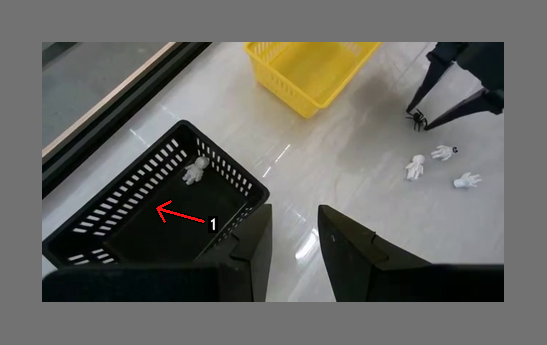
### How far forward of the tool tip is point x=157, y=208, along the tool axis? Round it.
5 inches

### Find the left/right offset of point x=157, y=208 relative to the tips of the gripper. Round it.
left by 5 inches

